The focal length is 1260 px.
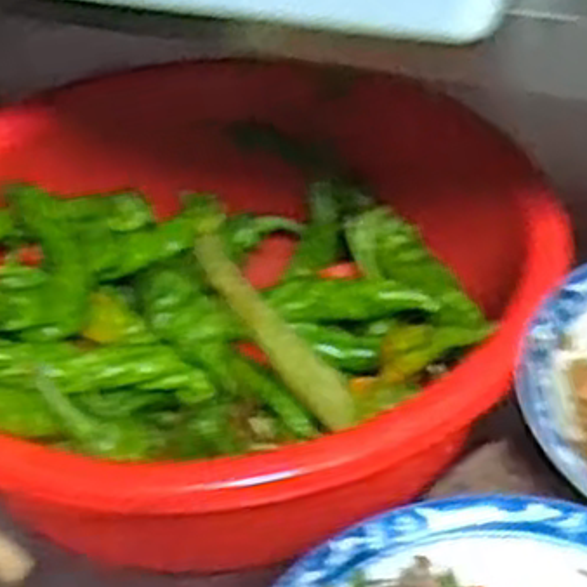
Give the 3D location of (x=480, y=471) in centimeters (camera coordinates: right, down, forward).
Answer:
(9.8, 9.4, 66.0)

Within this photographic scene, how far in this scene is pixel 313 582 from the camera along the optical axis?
52.7cm

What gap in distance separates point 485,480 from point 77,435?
212 millimetres

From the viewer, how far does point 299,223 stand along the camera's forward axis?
872 millimetres

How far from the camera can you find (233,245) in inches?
34.27

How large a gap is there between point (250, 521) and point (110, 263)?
8.68 inches

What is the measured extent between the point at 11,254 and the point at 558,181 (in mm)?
374

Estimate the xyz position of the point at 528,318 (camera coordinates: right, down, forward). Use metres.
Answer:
(0.120, 0.013, 0.645)

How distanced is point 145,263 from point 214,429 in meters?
0.161

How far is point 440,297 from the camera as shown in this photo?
74.1 centimetres

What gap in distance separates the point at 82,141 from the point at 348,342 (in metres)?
0.241

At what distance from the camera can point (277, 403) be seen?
0.687m

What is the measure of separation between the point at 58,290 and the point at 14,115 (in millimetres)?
175

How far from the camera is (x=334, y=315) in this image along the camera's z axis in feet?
2.476

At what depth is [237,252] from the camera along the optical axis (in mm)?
880

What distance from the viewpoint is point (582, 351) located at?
656mm

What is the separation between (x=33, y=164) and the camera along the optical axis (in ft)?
2.810

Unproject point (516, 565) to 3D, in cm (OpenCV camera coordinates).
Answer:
(9.8, 11.9, 54.7)
